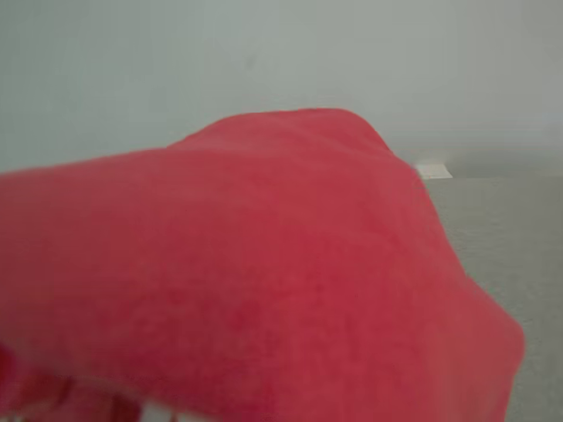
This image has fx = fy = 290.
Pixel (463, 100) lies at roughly 463mm from the camera.
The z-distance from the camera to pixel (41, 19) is 292mm.
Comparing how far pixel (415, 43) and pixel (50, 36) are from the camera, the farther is pixel (415, 43).
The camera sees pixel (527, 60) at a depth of 409mm.
